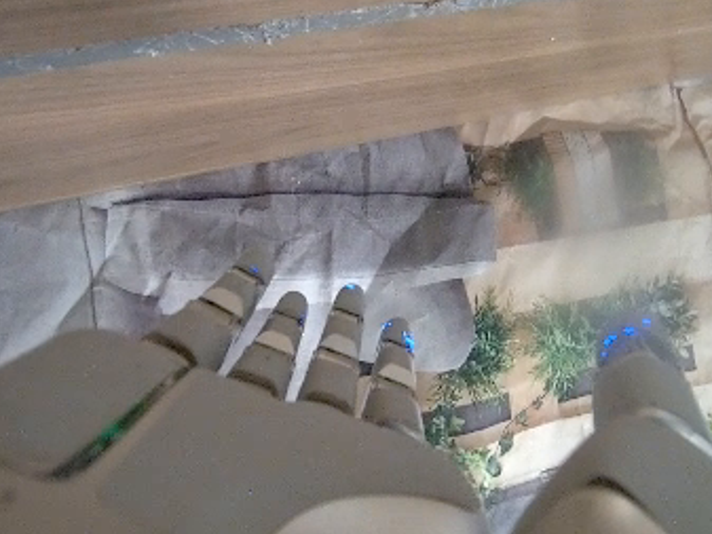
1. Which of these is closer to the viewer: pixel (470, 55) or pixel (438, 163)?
Pixel (470, 55) is closest.
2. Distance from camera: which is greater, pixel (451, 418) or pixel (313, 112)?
That would be pixel (451, 418).
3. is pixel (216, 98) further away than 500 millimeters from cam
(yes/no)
no
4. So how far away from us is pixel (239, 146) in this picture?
I'd estimate 440 millimeters.
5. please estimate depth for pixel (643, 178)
It's about 615 millimeters away.
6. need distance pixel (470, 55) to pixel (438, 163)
Around 192 millimeters.
